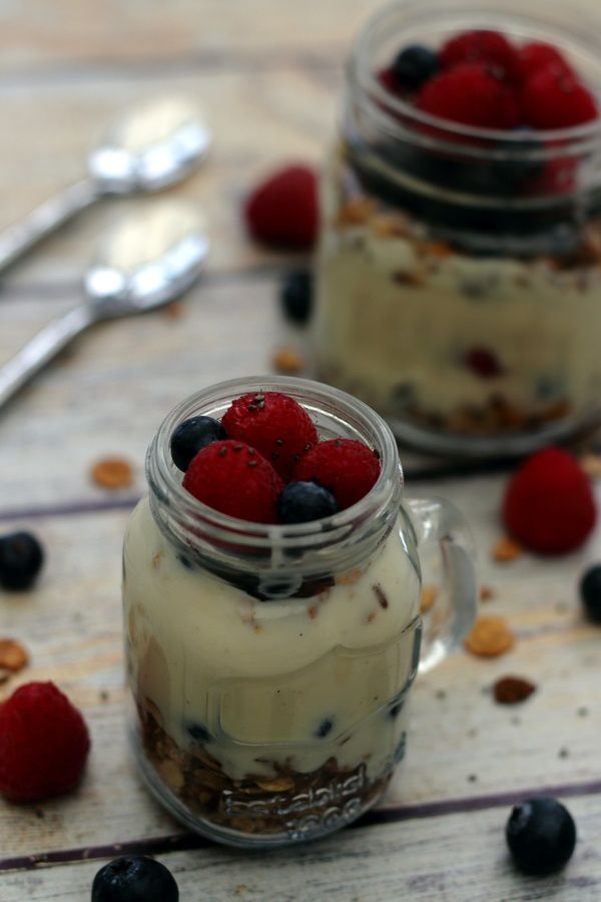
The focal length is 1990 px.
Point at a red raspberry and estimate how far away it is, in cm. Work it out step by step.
Position in the image: (470, 97)
Opposite edges: (422, 88), (517, 107)
Span in pixels = √((517 − 422)² + (107 − 88)²) = 97 px
Physical span ≈ 2.2 cm
Depth = focal length × physical span ÷ span in pixels = 1990 × 2.2 ÷ 97 = 45.1 cm
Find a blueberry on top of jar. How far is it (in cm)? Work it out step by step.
Position in the image: (193, 439)
Opposite edges: (172, 458), (217, 420)
Span in pixels = √((217 − 172)² + (458 − 420)²) = 59 px
Physical span ≈ 1.1 cm
Depth = focal length × physical span ÷ span in pixels = 1990 × 1.1 ÷ 59 = 37.1 cm
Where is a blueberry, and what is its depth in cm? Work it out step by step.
Position in the image: (541, 835)
Opposite edges: (539, 796), (542, 873)
Span in pixels = √((542 − 539)² + (873 − 796)²) = 77 px
Physical span ≈ 1.5 cm
Depth = focal length × physical span ÷ span in pixels = 1990 × 1.5 ÷ 77 = 38.8 cm
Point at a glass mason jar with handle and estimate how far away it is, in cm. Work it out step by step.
Position in the image: (279, 637)
Opposite edges: (235, 842), (336, 393)
Span in pixels = √((336 − 235)² + (842 − 393)²) = 460 px
Physical span ≈ 8.5 cm
Depth = focal length × physical span ÷ span in pixels = 1990 × 8.5 ÷ 460 = 36.8 cm
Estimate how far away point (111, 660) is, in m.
0.434
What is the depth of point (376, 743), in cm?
38.5
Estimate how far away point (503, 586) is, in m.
0.462
